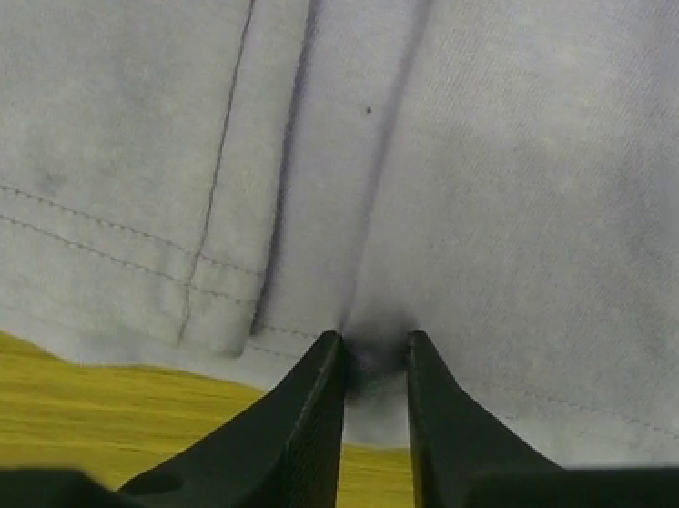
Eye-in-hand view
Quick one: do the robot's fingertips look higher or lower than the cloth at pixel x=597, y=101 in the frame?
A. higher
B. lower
B

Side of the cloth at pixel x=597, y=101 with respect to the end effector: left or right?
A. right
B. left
A

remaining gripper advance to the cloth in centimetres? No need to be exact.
2 centimeters

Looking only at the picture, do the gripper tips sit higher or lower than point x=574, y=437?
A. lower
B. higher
B

